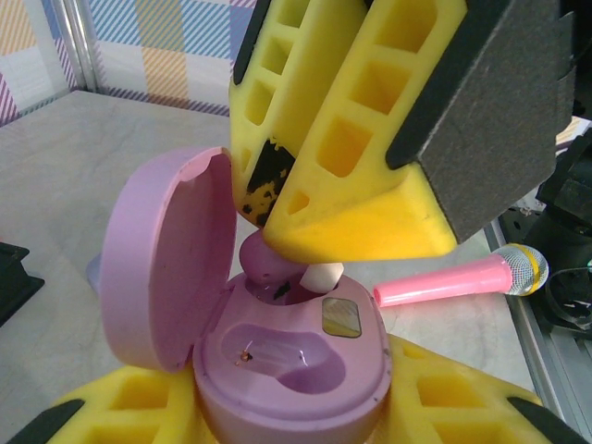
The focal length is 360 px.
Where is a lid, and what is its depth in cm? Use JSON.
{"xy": [153, 216], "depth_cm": 5.1}
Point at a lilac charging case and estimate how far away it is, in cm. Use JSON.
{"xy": [292, 364], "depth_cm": 7.2}
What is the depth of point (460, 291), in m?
0.346
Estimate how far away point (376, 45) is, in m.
0.064
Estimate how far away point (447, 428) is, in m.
0.055
